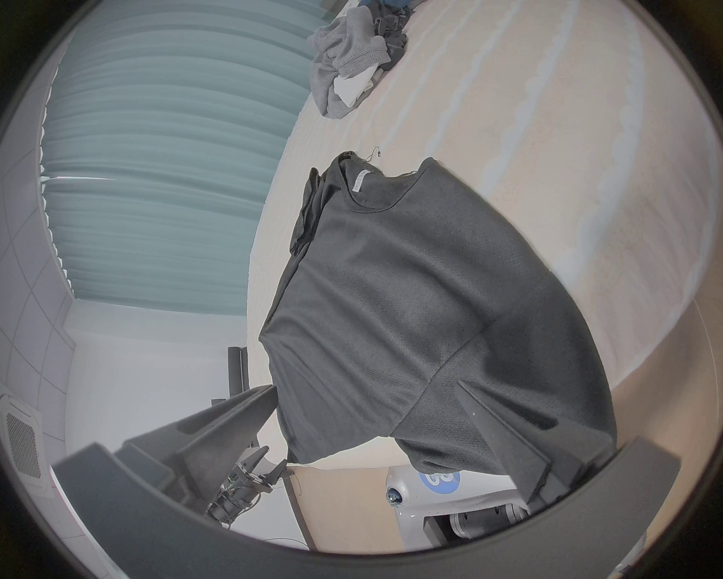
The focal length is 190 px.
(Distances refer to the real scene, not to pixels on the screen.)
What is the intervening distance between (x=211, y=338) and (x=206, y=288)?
0.665 meters

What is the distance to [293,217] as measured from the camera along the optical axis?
1.575ft

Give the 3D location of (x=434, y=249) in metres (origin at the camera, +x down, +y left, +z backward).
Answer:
(-0.030, -0.055, -0.139)

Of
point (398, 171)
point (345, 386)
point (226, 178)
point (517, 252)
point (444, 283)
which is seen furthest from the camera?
point (226, 178)

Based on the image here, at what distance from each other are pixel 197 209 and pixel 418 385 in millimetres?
1960

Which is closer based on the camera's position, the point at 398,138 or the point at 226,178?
the point at 398,138

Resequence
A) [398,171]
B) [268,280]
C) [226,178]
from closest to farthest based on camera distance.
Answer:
[398,171], [268,280], [226,178]

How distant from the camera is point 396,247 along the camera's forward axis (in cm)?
17.1

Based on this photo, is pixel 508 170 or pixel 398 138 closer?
pixel 508 170

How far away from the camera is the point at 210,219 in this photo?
138.3 cm

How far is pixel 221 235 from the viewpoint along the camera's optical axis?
154.1 centimetres

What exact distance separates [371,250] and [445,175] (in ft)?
0.326

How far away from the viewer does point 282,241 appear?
548mm

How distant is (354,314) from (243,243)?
6.309 feet

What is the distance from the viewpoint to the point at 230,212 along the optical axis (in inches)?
55.87

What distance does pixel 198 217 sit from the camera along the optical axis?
131.8cm

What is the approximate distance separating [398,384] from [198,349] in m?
2.756

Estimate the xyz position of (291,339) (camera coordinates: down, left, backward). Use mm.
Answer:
(101, 140, -376)

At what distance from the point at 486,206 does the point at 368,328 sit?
0.473 ft

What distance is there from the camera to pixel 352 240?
0.768ft

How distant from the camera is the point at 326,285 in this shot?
271 mm

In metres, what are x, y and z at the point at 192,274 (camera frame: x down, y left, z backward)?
(-0.163, 1.808, -1.684)
